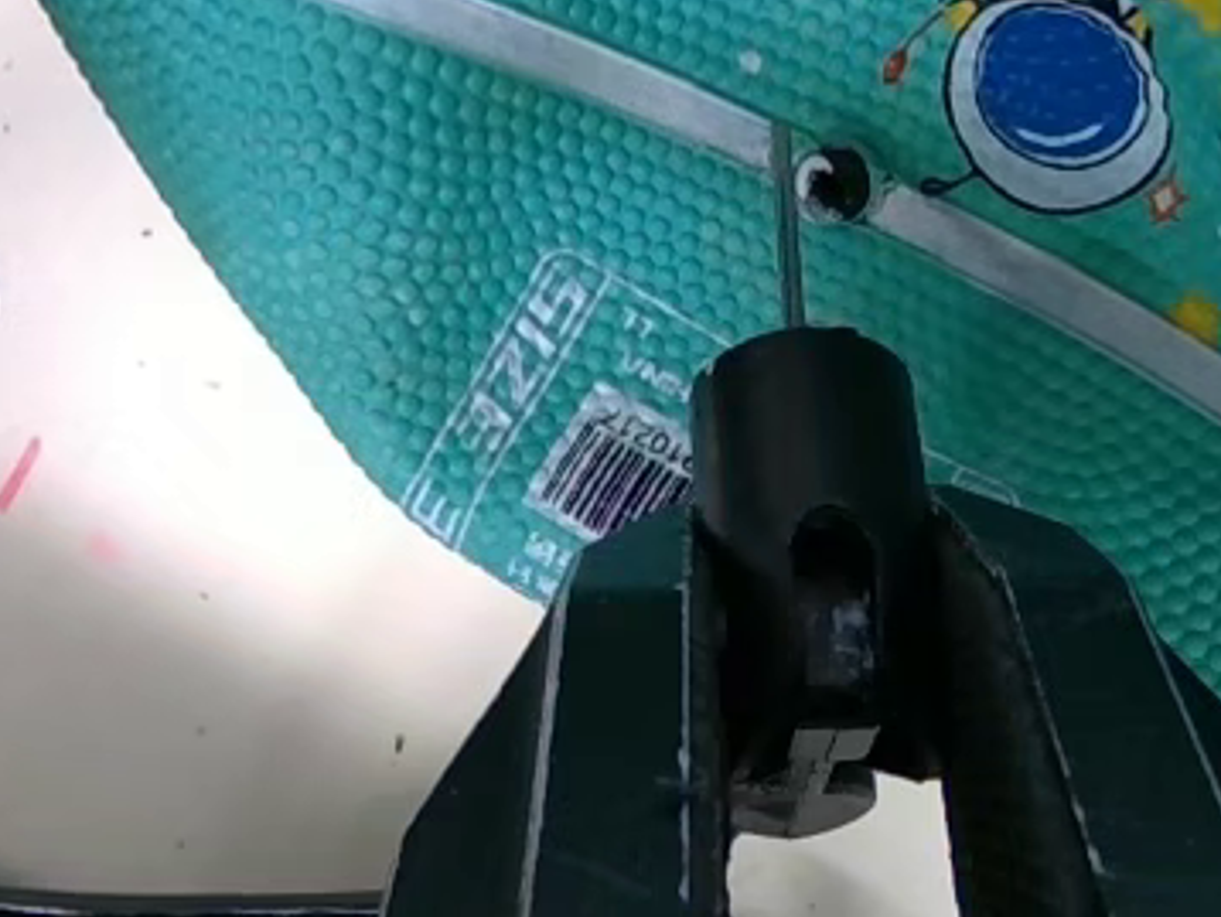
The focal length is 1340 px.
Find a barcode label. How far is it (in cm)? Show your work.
Position in the image: (622, 465)
Endpoints: (584, 533), (651, 414)
Span in the image = √((651 − 584)² + (533 − 414)²) = 137 px
Actual span ≈ 1.4 cm
Distance from the camera = focal length × actual span / span in the image = 1340 × 1.4 / 137 = 13.7 cm
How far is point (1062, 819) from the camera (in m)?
0.065
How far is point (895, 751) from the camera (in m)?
0.091
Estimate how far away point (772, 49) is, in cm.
12.6
